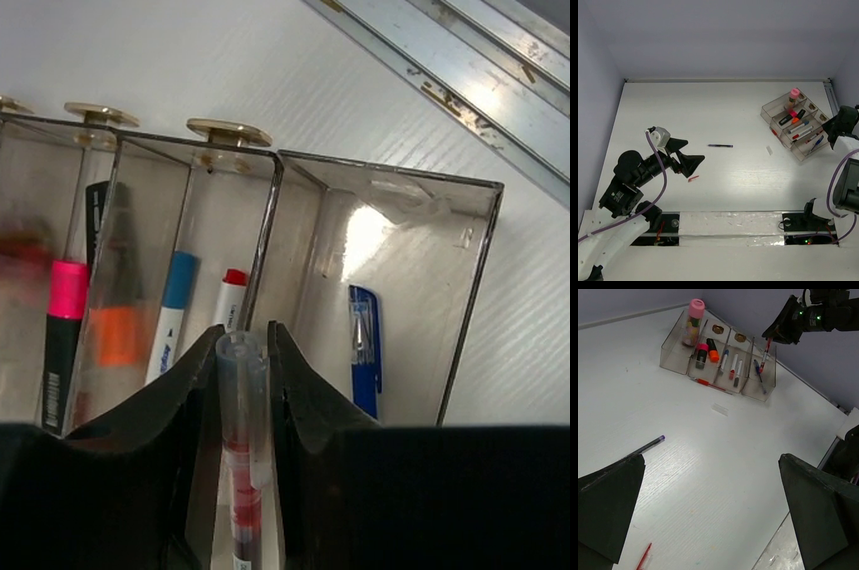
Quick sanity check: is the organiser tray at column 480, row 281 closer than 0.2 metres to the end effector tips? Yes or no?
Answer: Yes.
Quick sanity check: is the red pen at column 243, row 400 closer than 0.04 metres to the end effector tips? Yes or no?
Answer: Yes.
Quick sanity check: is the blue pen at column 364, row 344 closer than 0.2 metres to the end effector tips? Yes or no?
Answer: Yes.
